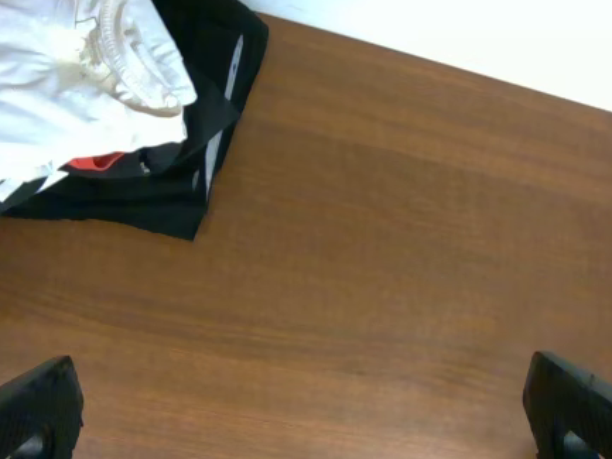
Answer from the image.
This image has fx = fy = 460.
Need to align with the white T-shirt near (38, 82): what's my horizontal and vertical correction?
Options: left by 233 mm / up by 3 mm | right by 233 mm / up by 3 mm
left by 233 mm / up by 3 mm
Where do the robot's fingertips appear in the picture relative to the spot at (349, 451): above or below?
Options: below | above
above
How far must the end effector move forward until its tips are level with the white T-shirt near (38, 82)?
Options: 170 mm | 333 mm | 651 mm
333 mm
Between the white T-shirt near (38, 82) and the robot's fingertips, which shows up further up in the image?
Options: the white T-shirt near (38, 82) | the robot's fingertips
the white T-shirt near (38, 82)
